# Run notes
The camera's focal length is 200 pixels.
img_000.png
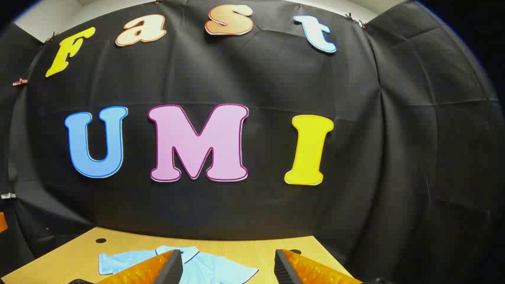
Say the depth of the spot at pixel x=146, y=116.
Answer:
24.4 in
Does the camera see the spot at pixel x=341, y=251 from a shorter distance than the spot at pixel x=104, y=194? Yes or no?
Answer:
no
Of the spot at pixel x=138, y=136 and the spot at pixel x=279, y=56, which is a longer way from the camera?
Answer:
the spot at pixel x=279, y=56
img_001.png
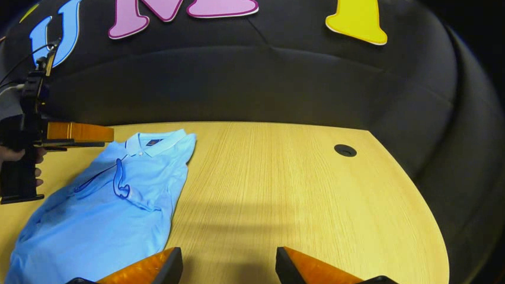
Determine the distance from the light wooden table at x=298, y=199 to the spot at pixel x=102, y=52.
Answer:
23.8 in
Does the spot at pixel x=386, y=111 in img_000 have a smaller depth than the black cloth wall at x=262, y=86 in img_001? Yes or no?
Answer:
no
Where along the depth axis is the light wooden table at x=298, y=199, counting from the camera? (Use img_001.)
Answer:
11.2 in
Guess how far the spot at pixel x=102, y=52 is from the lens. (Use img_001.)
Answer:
13.3 in
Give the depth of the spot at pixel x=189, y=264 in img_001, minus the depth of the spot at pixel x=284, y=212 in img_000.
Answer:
-22.2 in
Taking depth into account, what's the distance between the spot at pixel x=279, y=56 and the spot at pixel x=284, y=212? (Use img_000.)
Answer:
29.0 in
